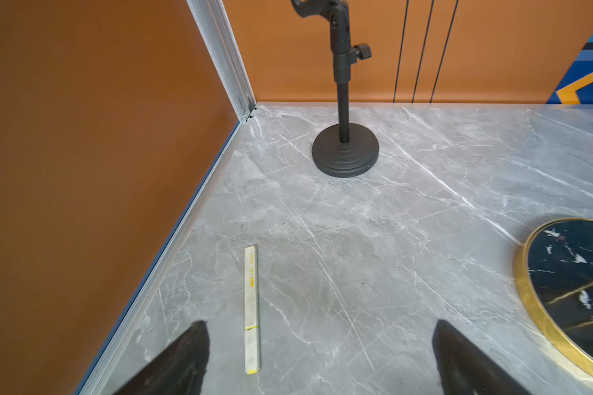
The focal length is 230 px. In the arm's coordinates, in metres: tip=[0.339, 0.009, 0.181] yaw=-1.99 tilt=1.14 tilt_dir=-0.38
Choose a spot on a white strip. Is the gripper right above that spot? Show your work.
White strip: at (251, 310)
Going straight down, the gripper lands at: (336, 372)
Error right in the image ≈ -0.093 m
Error up in the image ≈ 0.056 m
Image right, in the arm's axes = (cos(yaw), sin(yaw)) = (cos(-1.99), sin(-1.99)) = (-0.407, -0.913)
Image up, in the arm's axes = (-sin(yaw), cos(yaw)) = (0.913, -0.407)
Move = error right × image right + error up × image up = -0.093 × (-0.407, -0.913) + 0.056 × (0.913, -0.407) = (0.089, 0.062) m
Goal = tip + move = (0.339, 0.009) + (0.089, 0.062) = (0.428, 0.071) m
Distance to move = √(0.089² + 0.062²) = 0.108 m
Lined up (within 0.02 m)? 0.108 ≥ 0.02, so no
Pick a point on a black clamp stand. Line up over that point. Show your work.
Black clamp stand: at (344, 149)
Going straight down, the gripper lands at: (336, 372)
Error right in the image ≈ 0.028 m
Error up in the image ≈ 0.271 m
Image right, in the arm's axes = (cos(yaw), sin(yaw)) = (cos(-1.99), sin(-1.99)) = (-0.407, -0.913)
Image up, in the arm's axes = (-sin(yaw), cos(yaw)) = (0.913, -0.407)
Move = error right × image right + error up × image up = 0.028 × (-0.407, -0.913) + 0.271 × (0.913, -0.407) = (0.236, -0.136) m
Goal = tip + move = (0.339, 0.009) + (0.236, -0.136) = (0.575, -0.127) m
Distance to move = √(0.236² + (-0.136)²) = 0.272 m
Lined up already (within 0.02 m)? 0.272 ≥ 0.02, so no
